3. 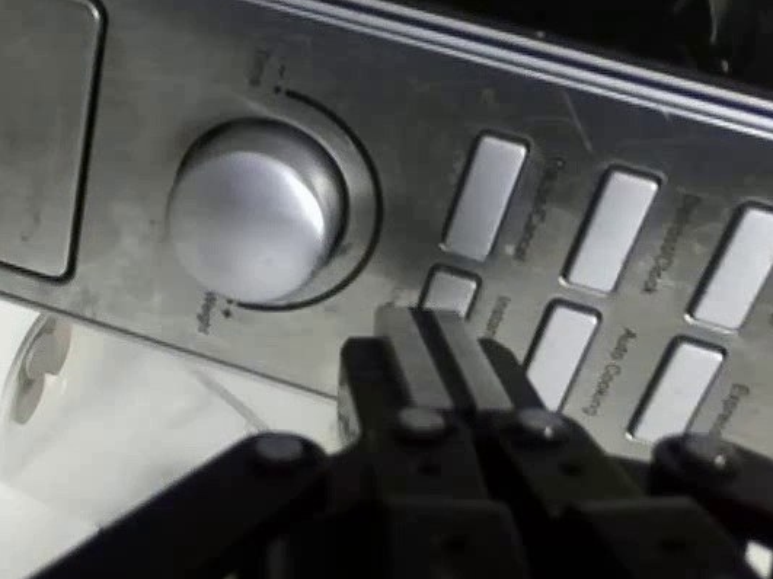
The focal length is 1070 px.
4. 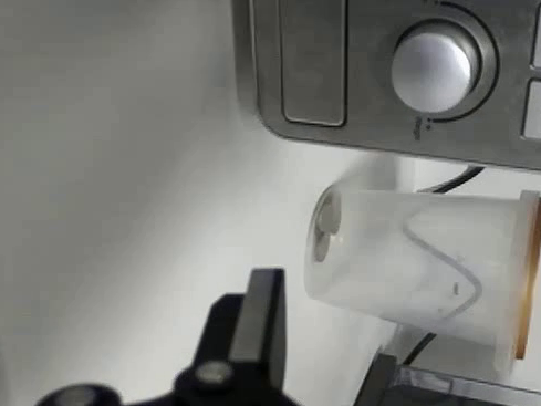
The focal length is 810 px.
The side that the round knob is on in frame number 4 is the right.
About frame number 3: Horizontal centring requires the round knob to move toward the right.
